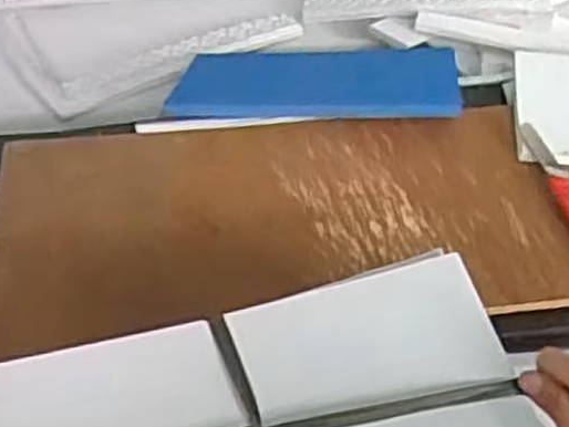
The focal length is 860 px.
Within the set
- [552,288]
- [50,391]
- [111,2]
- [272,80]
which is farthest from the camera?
[111,2]

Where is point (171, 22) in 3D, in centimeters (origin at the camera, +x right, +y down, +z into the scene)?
(-13.4, -22.5, 99.7)

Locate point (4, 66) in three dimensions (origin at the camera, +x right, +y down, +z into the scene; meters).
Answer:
(-0.314, -0.165, 0.961)

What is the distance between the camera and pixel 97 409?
0.458 metres

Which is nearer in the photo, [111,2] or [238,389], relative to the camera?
[238,389]

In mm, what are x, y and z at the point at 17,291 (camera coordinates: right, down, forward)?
(-203, 58, 669)

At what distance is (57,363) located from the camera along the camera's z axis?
0.463 m

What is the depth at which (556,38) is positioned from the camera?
2.926 feet

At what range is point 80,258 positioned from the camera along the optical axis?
27.01 inches

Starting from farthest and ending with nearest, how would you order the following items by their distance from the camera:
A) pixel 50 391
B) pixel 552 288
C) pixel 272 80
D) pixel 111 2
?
1. pixel 111 2
2. pixel 272 80
3. pixel 552 288
4. pixel 50 391

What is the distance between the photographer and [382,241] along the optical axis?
28.36 inches

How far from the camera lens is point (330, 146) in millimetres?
790

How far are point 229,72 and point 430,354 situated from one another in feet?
1.675

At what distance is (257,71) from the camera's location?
90.7cm

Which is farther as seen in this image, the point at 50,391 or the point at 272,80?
the point at 272,80

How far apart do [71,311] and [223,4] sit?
0.495 m

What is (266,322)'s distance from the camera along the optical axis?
0.483 metres

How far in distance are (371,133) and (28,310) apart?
0.340 metres

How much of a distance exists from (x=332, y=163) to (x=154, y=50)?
29.7 centimetres

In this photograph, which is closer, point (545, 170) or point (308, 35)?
point (545, 170)

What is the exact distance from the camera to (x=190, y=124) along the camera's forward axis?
2.644 ft

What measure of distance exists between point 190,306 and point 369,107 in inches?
10.79

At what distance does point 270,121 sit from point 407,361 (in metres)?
0.390
